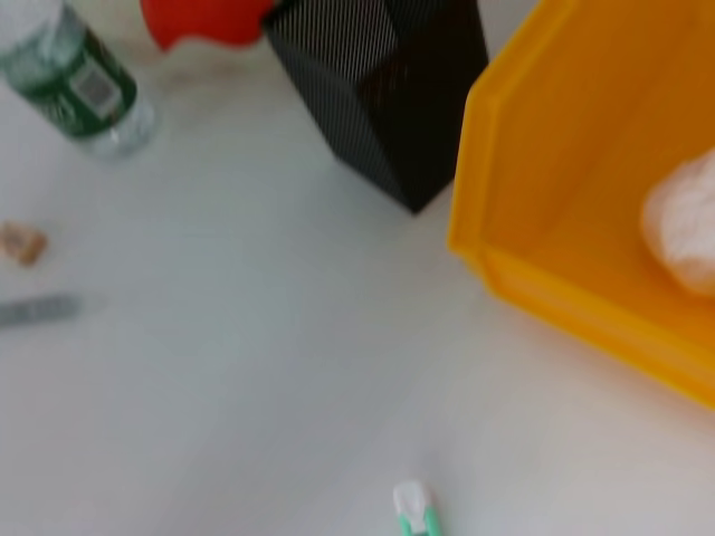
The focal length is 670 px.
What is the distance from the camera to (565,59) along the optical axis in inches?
10.49

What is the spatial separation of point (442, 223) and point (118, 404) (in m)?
0.197

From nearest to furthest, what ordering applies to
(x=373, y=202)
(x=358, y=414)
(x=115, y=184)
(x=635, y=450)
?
(x=635, y=450) < (x=358, y=414) < (x=373, y=202) < (x=115, y=184)

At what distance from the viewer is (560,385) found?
0.303 meters

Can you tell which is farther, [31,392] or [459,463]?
[31,392]

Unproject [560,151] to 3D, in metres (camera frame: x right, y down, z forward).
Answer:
(0.086, -0.053, 0.302)

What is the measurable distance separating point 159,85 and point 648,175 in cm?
32.8

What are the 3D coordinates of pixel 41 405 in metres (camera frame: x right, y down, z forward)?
(-0.177, 0.075, 0.375)

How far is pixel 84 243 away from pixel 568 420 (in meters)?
0.304

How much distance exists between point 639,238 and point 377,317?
131mm

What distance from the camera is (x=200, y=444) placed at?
1.108ft

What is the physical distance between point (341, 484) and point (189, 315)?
0.430ft

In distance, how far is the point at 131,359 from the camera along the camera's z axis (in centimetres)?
37.3

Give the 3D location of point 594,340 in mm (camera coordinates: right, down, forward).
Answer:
(95, 29, 280)

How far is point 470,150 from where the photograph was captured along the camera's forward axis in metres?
0.253

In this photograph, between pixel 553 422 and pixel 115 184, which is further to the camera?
pixel 115 184

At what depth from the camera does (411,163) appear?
333 mm

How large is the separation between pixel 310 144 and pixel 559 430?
0.221m

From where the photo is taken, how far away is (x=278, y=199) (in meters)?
0.398

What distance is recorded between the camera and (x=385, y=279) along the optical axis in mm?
353

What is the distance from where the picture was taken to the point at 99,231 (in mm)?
426

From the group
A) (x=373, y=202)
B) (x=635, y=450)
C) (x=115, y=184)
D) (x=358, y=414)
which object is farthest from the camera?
(x=115, y=184)
